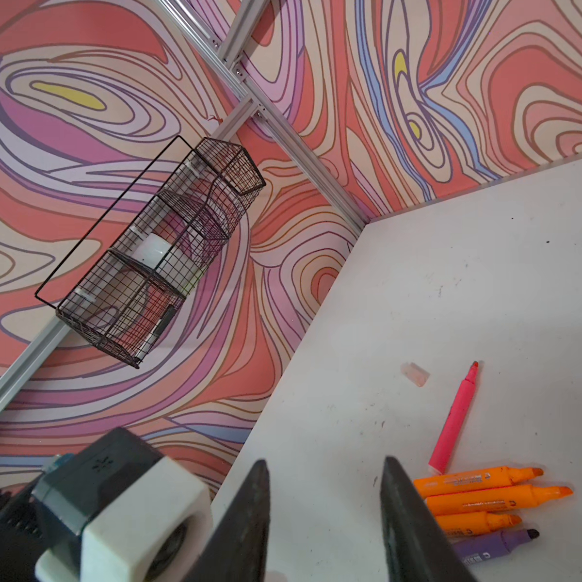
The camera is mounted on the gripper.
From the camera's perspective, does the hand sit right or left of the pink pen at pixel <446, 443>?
Left.
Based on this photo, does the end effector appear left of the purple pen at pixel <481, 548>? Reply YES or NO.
YES.
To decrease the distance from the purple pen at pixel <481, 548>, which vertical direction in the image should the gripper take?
Down.
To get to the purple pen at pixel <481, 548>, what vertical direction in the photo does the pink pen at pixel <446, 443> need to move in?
Down.
